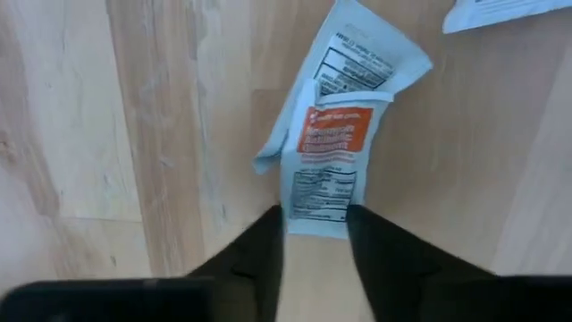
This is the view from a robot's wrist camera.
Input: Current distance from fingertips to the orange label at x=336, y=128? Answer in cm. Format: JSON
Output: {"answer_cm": 3.7}
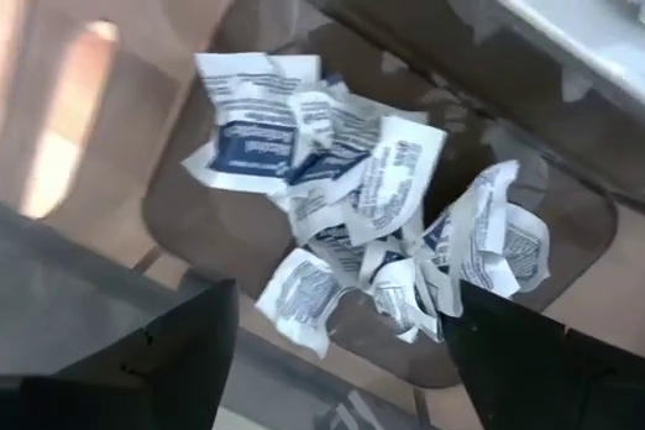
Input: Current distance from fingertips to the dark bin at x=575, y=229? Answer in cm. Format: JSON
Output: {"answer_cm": 11.3}
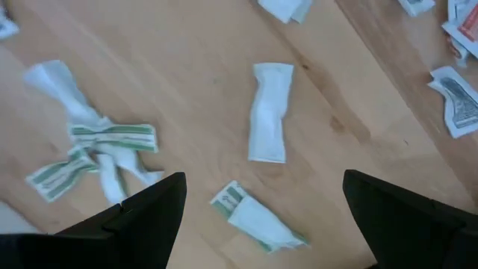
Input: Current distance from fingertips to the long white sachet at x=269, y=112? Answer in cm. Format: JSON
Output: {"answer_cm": 10.5}
